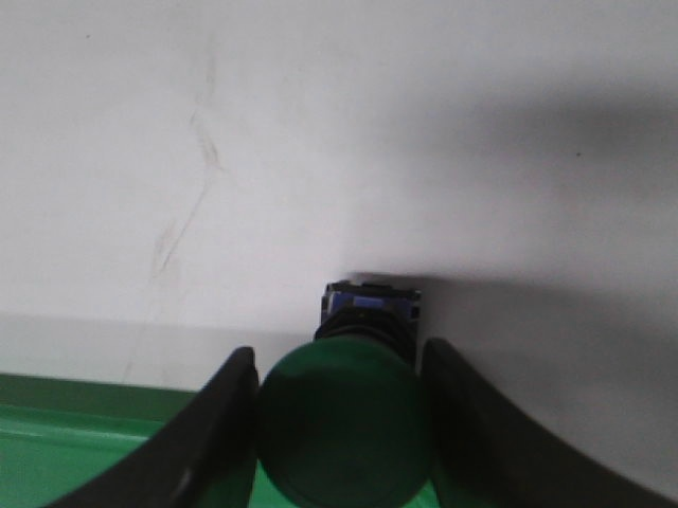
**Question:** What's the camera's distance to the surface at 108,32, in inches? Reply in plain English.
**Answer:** It's roughly 7.5 inches from the lens.

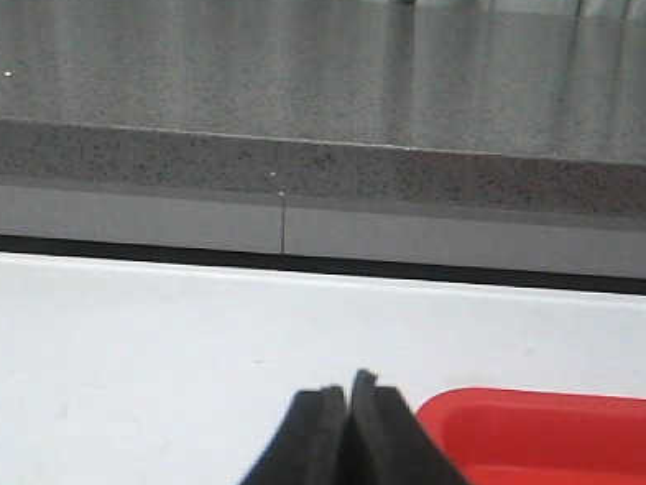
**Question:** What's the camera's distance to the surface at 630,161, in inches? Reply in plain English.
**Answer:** It's roughly 20.6 inches from the lens.

